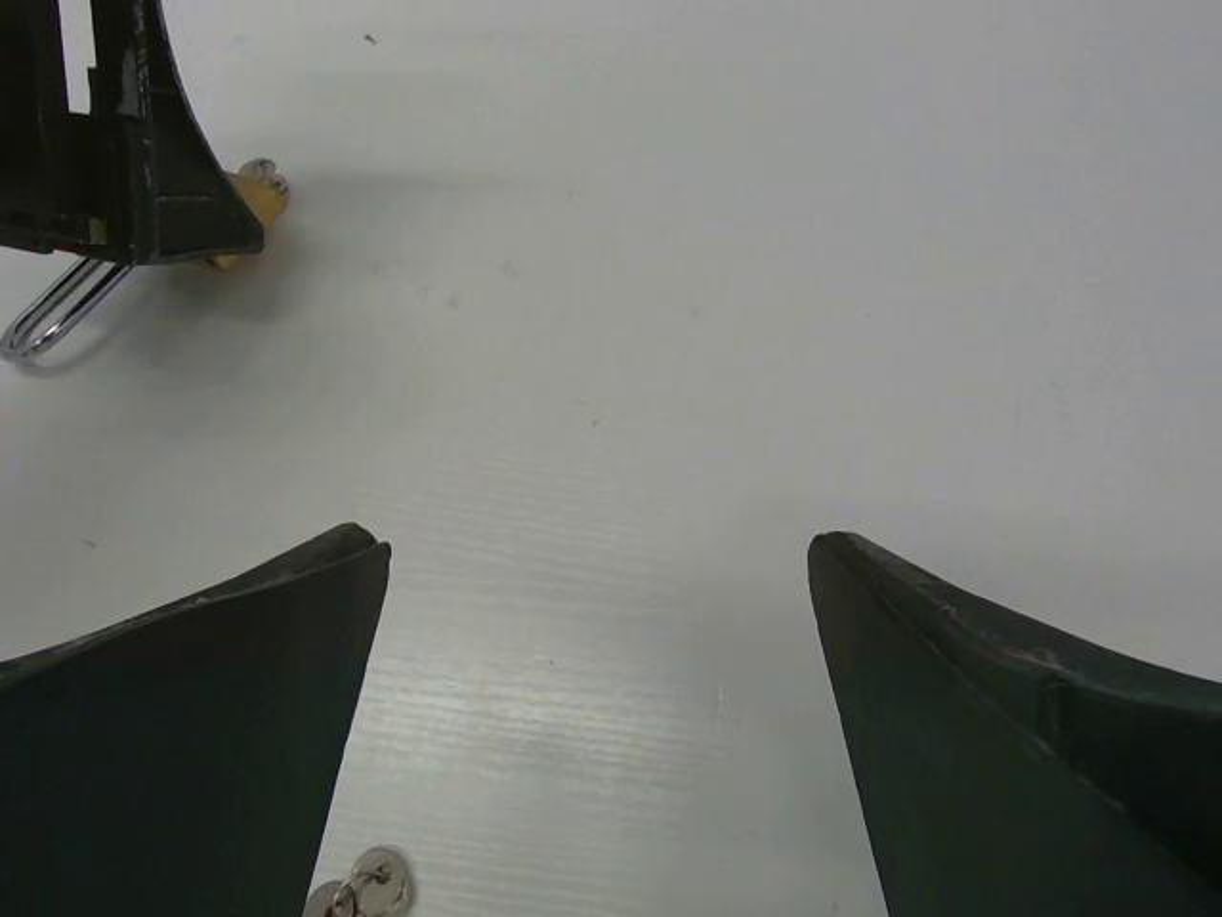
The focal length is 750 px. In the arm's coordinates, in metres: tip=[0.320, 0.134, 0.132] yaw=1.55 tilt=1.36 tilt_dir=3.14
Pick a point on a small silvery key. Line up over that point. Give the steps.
Small silvery key: pixel (379, 887)
Going straight down, the gripper lands at: (625, 680)
Gap right in the picture ≈ -0.079 m
Gap up in the picture ≈ -0.065 m
Picture right, in the arm's axes = (cos(yaw), sin(yaw)) = (cos(1.55), sin(1.55)) = (0.021, 1.000)
Picture up, in the arm's axes = (-sin(yaw), cos(yaw)) = (-1.000, 0.021)
Move = gap right × picture right + gap up × picture up = -0.079 × (0.021, 1.000) + (-0.065) × (-1.000, 0.021) = (0.063, -0.080) m
Goal = tip + move = (0.320, 0.134) + (0.063, -0.080) = (0.383, 0.054) m
Distance to move = √(0.063² + (-0.080)²) = 0.102 m
Lined up before the move (within 0.02 m)? 0.102 ≥ 0.02, so no
